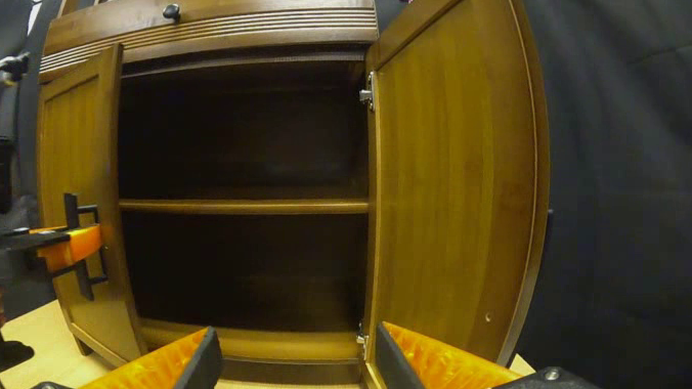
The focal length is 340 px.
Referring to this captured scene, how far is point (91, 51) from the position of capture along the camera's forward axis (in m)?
0.336

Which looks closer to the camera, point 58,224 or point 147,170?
point 58,224

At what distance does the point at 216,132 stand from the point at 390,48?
520 millimetres

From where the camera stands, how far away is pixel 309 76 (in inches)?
19.67

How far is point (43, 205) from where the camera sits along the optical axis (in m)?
0.308

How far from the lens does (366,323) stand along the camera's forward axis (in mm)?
424

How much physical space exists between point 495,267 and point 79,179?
1.248ft

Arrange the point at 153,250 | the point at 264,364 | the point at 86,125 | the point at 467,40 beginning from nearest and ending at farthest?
the point at 467,40
the point at 86,125
the point at 264,364
the point at 153,250

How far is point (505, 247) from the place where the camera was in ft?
0.515

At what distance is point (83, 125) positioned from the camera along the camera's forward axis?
25.0cm

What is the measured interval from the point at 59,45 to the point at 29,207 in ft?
2.351

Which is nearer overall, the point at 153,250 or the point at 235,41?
the point at 235,41

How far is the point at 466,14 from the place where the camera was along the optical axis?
162mm

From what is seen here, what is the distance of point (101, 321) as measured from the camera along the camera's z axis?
0.286 metres

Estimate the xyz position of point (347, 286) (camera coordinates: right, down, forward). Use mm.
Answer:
(10, 246, 751)

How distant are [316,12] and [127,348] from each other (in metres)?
0.522

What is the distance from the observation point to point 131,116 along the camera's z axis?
0.628 metres

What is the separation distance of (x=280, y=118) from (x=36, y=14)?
49.89 inches

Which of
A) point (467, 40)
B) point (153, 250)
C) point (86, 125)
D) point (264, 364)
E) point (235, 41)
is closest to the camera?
point (467, 40)

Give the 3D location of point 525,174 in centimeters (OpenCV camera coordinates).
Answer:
(8.8, -0.9, 14.1)

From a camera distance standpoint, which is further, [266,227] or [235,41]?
[266,227]

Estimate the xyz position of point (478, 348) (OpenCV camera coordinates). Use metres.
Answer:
(0.084, 0.103, 0.166)

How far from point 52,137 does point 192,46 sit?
0.233 m
